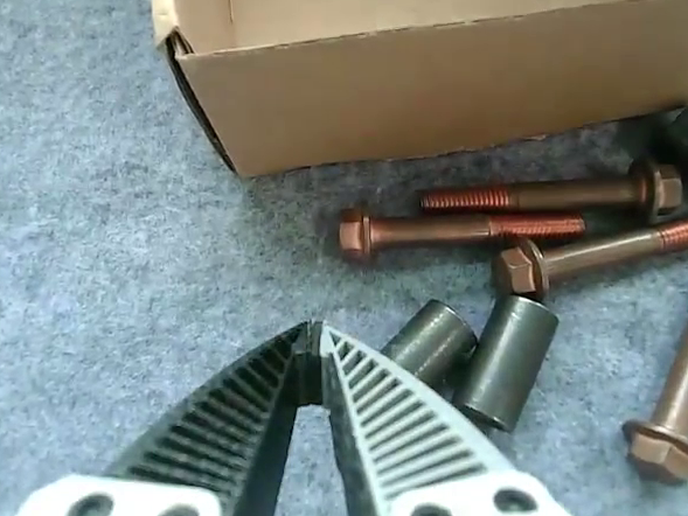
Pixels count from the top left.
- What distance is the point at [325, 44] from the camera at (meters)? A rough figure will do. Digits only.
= 0.11
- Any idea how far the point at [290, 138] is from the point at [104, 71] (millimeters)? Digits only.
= 96
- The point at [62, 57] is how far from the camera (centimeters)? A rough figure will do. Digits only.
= 20
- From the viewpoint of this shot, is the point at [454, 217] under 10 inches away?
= Yes.
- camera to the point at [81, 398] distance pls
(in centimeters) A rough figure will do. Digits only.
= 16
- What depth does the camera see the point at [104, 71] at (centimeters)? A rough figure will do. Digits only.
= 20
